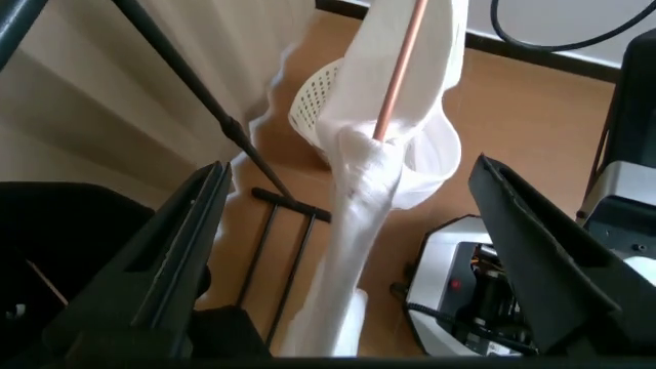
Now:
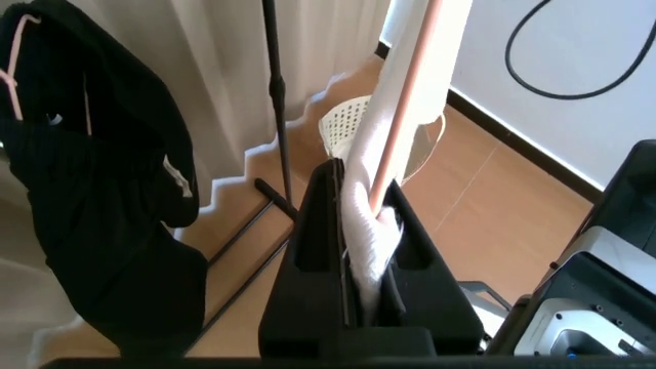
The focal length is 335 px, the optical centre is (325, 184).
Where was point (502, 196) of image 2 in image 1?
[495, 106]
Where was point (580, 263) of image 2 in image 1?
[609, 207]
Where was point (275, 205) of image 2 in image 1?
[281, 207]
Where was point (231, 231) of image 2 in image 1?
[250, 248]
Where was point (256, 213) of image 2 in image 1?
[267, 221]
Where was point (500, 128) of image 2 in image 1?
[470, 37]
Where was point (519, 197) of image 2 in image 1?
[512, 100]
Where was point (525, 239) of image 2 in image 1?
[532, 141]
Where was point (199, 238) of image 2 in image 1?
[224, 266]
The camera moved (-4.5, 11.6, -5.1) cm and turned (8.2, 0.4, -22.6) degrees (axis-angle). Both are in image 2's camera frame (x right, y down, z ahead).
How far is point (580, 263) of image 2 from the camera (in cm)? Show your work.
In image 1: (609, 207)
Lens distortion: small
With the camera's turn undone = (609, 207) rotated by (-8.2, -0.4, 22.6) degrees = (576, 367)
Shift in y = 367 - 263 = 104 px
Pixels from centre = 367 - 184 = 183 px
Depth = (focal length * move down - pixels from centre * move ahead) / shift = (335 * 11.6 - 183 * (-5.1)) / 104 = (3886 - (-933.3)) / 104 = 4819.3 / 104 = 46.3 cm
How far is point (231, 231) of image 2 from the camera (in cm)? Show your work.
In image 1: (250, 248)
Lens distortion: small
With the camera's turn undone = (250, 248) rotated by (-8.2, -0.4, 22.6) degrees = (216, 262)
Shift in y = 262 - 231 = 31 px
Pixels from centre = 262 - 184 = 78 px
Depth = (focal length * move down - pixels from centre * move ahead) / shift = (335 * 11.6 - 78 * (-5.1)) / 31 = (3886 - (-397.8)) / 31 = 4283.8 / 31 = 138.2 cm
